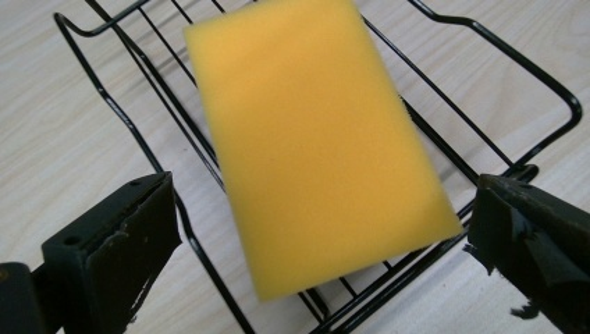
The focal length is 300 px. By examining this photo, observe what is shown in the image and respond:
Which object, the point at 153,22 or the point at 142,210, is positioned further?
the point at 153,22

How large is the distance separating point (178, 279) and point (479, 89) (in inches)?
7.99

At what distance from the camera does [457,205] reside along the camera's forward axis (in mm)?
161

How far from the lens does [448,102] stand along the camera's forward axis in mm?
175

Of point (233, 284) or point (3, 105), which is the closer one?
point (233, 284)

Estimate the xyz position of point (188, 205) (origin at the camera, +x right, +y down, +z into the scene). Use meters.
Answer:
(-0.062, 0.022, 0.175)

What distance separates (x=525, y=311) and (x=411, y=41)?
0.526 ft

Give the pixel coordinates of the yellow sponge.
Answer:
[313, 139]

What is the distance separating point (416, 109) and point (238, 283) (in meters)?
0.141

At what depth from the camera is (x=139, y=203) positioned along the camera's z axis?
74 millimetres

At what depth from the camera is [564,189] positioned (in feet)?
0.519

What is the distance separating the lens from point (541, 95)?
0.565ft

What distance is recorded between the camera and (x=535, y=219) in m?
0.069

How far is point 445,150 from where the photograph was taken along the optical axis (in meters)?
0.169

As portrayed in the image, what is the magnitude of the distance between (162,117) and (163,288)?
0.102 meters

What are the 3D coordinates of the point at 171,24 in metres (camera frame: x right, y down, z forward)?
(-0.086, -0.099, 0.208)

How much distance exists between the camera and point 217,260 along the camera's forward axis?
0.166 meters

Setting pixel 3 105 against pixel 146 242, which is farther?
pixel 3 105
